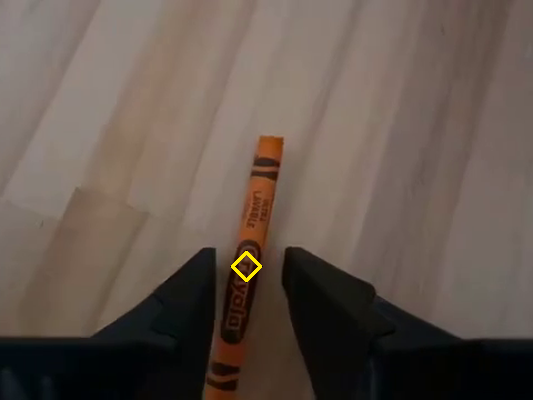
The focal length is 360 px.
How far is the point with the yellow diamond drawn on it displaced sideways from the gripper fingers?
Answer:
left: 0.2 inches
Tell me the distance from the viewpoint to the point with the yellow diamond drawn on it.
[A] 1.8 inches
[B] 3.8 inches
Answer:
[B]
